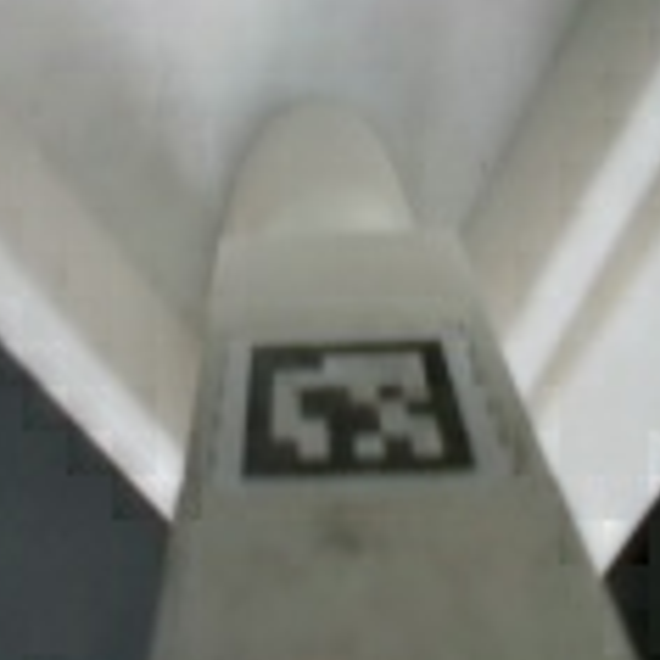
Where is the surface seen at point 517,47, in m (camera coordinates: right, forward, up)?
(0.031, 0.149, 0.027)

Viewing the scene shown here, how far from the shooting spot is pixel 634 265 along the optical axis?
0.134 metres

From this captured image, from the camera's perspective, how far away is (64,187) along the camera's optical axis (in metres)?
0.145

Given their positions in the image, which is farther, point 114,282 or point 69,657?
point 69,657

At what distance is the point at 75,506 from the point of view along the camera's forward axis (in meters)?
0.165

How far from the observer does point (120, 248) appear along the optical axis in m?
0.150

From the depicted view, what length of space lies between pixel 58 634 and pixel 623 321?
0.358 feet

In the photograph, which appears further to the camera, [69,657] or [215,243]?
[69,657]

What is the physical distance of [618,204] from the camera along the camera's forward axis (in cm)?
13.2

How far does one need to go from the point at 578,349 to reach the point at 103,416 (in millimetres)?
73

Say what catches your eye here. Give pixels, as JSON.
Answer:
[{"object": "held leg", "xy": [355, 411]}]

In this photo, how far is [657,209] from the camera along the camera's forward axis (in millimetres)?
134

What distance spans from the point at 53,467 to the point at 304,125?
0.198ft

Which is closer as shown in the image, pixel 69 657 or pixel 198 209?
pixel 198 209

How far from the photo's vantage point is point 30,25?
139 millimetres

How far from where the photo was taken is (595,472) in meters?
0.140

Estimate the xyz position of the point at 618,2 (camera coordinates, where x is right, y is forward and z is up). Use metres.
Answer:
(0.045, 0.141, 0.029)
